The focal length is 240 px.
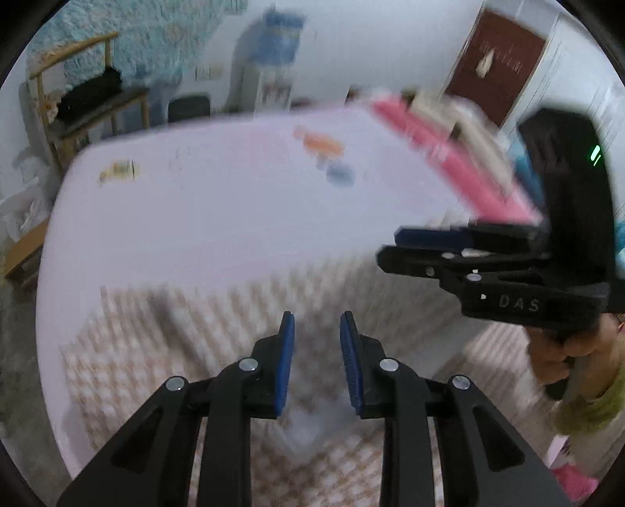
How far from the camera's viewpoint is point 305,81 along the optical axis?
1.310m

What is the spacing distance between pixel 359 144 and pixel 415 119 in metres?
0.195

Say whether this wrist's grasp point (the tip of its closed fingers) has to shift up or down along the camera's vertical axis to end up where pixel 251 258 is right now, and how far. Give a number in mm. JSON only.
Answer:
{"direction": "up", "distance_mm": 38}

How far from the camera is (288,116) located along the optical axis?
373mm

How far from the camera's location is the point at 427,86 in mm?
1852

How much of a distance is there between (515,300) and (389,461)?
0.249 feet

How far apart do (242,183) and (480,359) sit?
0.300m

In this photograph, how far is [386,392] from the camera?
0.229ft

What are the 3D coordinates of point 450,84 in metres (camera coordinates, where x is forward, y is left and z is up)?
(1.866, -1.601, 2.083)

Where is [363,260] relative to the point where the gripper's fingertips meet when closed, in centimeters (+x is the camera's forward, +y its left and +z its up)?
(6.2, -4.1, 3.7)

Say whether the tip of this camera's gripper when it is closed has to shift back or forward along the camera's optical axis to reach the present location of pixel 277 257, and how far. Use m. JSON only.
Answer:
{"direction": "forward", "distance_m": 0.071}

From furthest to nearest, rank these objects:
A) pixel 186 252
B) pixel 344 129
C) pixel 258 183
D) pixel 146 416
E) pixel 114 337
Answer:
pixel 344 129
pixel 258 183
pixel 186 252
pixel 114 337
pixel 146 416

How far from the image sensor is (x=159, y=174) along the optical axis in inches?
9.05

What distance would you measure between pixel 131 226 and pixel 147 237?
0.026 m

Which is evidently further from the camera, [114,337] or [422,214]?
[422,214]

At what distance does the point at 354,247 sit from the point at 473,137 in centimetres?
44.6

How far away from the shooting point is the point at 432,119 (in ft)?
1.359

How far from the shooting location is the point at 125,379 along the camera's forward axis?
9.6cm

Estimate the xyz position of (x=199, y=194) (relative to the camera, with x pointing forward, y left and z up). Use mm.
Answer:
(227, 120, 72)

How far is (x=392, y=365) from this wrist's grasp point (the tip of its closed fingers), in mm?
60

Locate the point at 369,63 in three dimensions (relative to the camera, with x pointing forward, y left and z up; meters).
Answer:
(1.377, -0.448, 1.576)

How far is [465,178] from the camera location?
0.353 metres

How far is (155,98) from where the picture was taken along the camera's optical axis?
35.32 inches

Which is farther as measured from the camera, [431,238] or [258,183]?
[258,183]

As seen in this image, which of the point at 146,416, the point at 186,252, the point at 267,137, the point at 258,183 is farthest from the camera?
the point at 267,137

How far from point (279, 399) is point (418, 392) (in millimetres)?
45

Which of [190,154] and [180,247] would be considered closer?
[180,247]
